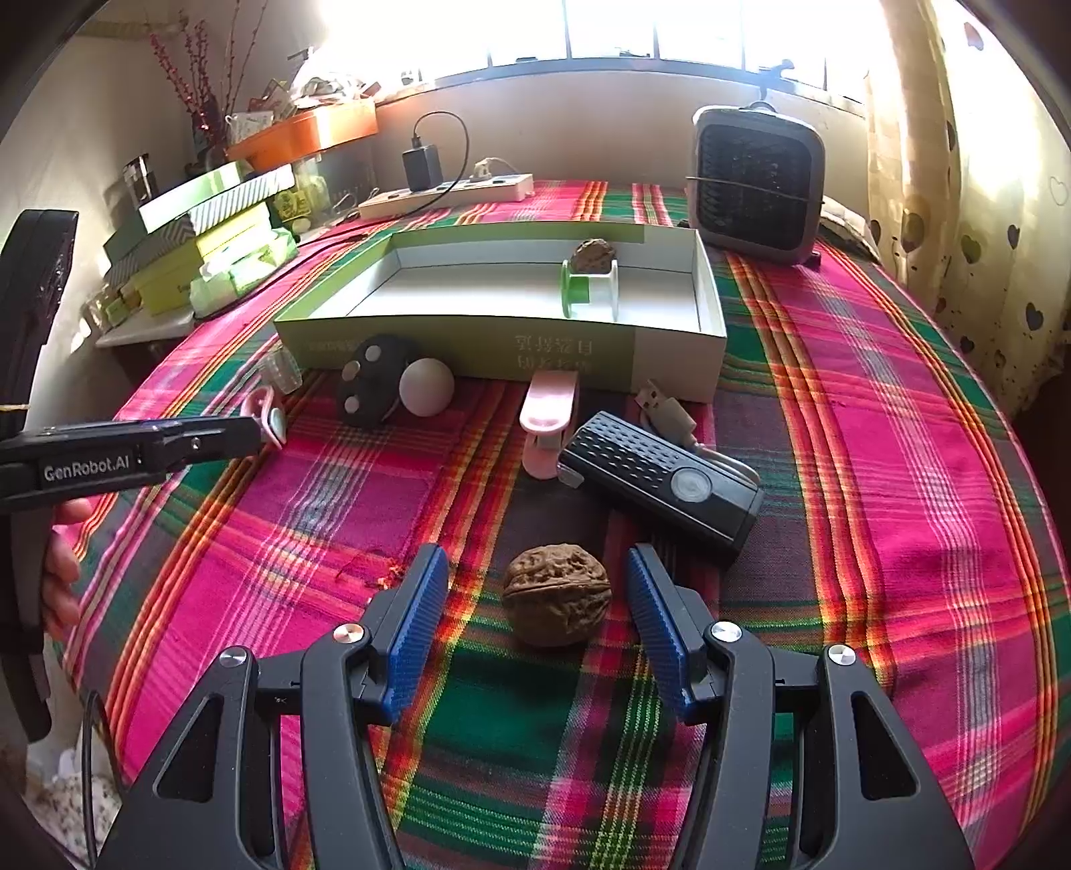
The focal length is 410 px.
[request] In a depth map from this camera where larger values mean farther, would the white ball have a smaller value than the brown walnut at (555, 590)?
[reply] no
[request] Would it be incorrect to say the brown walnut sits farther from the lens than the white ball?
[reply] yes
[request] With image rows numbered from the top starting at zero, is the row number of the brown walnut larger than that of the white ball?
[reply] yes
